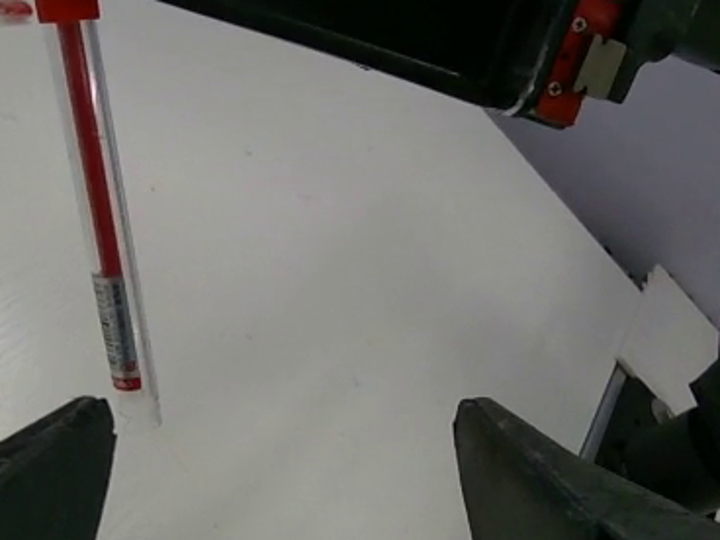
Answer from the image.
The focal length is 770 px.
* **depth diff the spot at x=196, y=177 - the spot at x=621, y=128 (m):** -0.296
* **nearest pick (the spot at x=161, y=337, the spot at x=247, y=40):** spot at x=161, y=337
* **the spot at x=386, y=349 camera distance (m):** 0.437
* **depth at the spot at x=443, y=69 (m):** 0.133
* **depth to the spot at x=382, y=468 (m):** 0.384
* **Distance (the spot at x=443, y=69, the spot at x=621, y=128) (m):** 0.628
